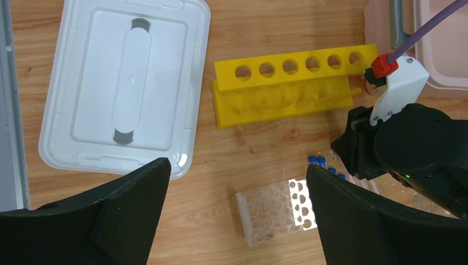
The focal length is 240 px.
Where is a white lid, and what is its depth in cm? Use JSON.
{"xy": [126, 86], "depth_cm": 37.1}
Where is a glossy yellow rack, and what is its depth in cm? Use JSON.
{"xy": [283, 77], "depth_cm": 31.1}
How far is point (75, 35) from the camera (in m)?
0.362
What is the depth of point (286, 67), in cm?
32.4
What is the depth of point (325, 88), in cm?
39.9
